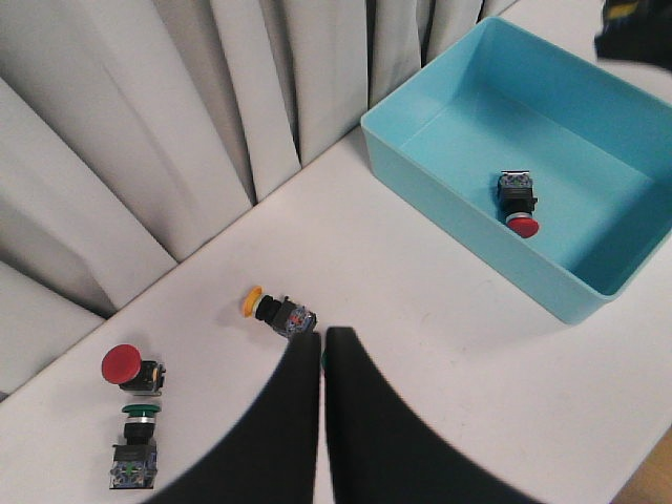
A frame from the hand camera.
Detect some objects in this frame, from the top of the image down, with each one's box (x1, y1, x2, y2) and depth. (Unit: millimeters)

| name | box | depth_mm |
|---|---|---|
| gray curtain | [0, 0, 514, 393] | 442 |
| blue plastic bin | [362, 18, 672, 323] | 648 |

